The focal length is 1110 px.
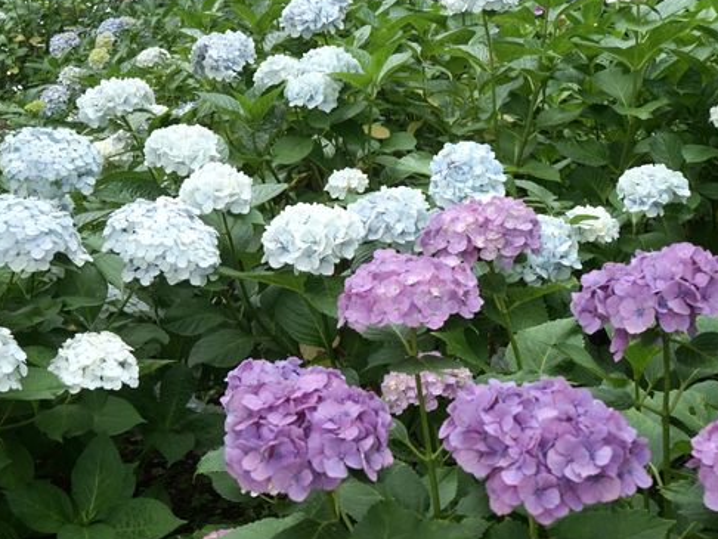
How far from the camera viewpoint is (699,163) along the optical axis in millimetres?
3097

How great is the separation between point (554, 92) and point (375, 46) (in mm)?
553

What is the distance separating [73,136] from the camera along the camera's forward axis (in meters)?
2.55

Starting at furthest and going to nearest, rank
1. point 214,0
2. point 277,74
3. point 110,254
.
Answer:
point 214,0 > point 277,74 > point 110,254

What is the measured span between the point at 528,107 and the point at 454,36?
13.3 inches

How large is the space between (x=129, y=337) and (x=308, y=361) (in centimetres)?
42

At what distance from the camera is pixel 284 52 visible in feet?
12.0

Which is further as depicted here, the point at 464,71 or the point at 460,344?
the point at 464,71

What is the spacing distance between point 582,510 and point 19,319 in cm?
127

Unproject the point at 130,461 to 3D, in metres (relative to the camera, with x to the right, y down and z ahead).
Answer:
(-0.58, 0.49, 2.82)

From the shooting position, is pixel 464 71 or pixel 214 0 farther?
pixel 214 0

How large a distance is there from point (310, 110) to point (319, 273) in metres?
0.81

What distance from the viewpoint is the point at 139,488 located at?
9.41 feet

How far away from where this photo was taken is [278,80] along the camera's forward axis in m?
2.99

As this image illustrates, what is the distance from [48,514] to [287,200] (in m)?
1.30

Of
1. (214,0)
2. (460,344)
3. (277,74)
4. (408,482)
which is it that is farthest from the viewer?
(214,0)

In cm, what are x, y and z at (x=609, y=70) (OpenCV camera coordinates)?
(70, -56, 307)

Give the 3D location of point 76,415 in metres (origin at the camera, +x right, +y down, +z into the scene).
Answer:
(-0.54, 0.28, 2.13)

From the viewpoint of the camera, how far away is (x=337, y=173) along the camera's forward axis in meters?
2.64

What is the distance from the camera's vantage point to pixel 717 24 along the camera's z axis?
332 centimetres

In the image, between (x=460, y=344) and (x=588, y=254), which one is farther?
(x=588, y=254)

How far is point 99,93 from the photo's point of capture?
296 cm

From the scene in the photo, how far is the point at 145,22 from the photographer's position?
20.5 feet
